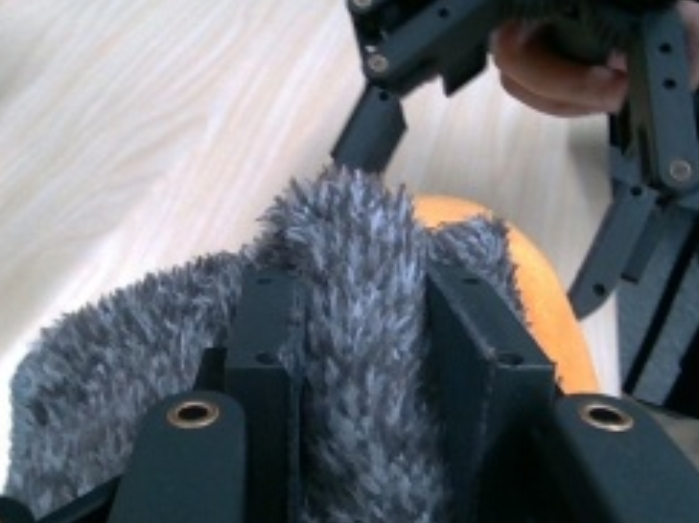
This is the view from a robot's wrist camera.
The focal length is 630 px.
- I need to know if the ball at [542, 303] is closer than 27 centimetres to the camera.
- Yes
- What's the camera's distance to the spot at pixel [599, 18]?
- Relative to the camera, the spot at pixel [599, 18] sits at a depth of 18 centimetres.
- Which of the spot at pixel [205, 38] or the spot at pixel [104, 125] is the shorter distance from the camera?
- Of the spot at pixel [104, 125] and the spot at pixel [205, 38], the one nearer the lens is the spot at pixel [104, 125].
